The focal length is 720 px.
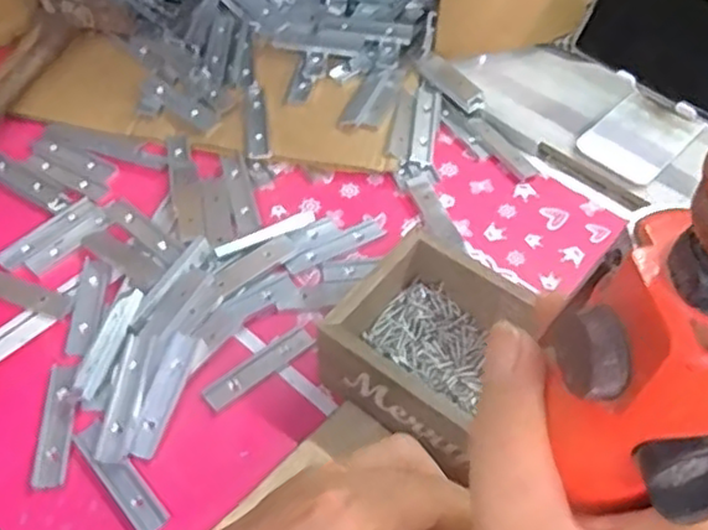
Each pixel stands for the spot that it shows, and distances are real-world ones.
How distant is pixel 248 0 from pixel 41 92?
204 millimetres

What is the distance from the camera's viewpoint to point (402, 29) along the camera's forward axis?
62.9cm

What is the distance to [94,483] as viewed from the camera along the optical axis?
421 millimetres

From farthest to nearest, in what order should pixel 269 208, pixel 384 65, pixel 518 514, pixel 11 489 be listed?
pixel 384 65 → pixel 269 208 → pixel 11 489 → pixel 518 514

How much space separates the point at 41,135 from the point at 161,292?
0.211 m

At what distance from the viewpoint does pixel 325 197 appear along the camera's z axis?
0.566 m

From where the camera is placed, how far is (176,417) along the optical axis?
0.443m

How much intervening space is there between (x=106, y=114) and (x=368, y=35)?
9.61 inches

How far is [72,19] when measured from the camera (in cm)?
63.8

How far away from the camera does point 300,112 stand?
0.607 m

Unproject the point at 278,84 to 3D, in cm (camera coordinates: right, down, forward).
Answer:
(-6.5, -15.5, 62.3)

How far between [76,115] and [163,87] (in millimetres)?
84

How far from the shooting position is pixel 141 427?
43.2 cm

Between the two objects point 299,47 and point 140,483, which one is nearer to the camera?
point 140,483

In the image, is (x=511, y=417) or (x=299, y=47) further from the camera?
(x=299, y=47)

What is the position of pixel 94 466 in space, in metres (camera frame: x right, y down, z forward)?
(-0.150, 0.117, 0.421)

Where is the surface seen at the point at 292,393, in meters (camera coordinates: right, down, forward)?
(-0.039, 0.081, 0.456)

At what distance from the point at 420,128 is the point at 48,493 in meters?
0.380

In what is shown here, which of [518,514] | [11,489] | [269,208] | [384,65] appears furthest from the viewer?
[384,65]

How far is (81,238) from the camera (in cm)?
53.1

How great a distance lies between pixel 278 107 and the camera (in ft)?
2.003
